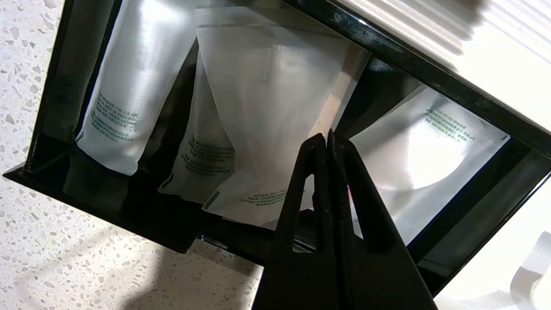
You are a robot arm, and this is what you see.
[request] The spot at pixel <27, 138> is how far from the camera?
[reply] Roughly 20.6 cm from the viewpoint.
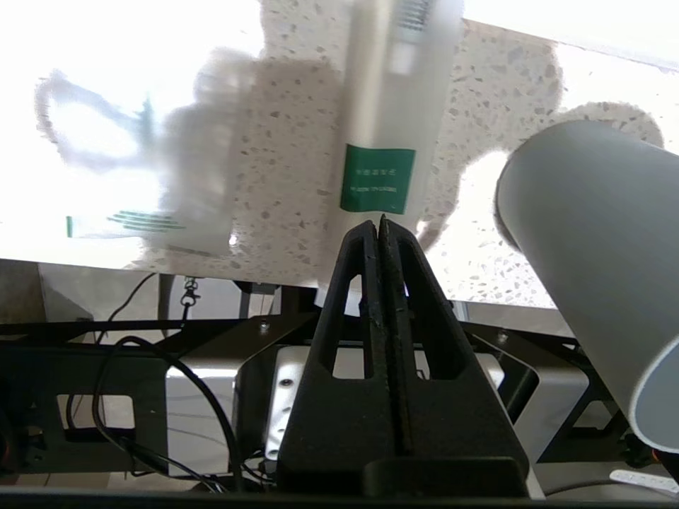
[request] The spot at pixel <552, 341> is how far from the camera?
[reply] Roughly 43.6 cm from the viewpoint.
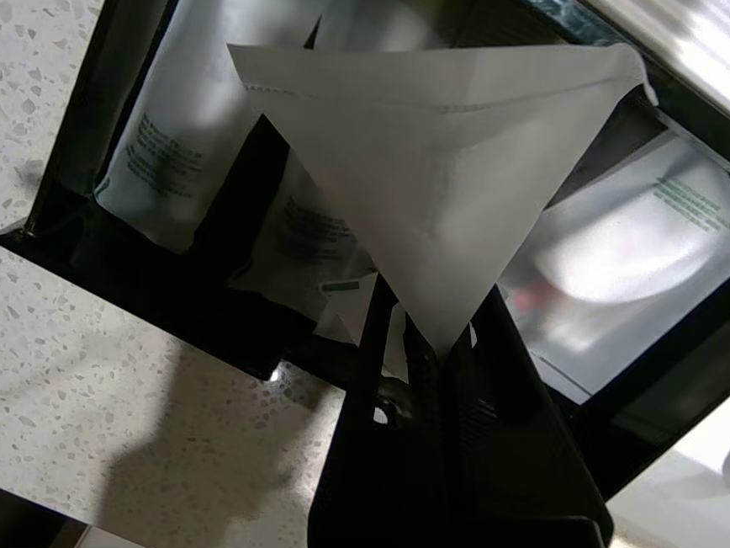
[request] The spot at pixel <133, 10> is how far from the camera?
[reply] Roughly 13.9 cm from the viewpoint.
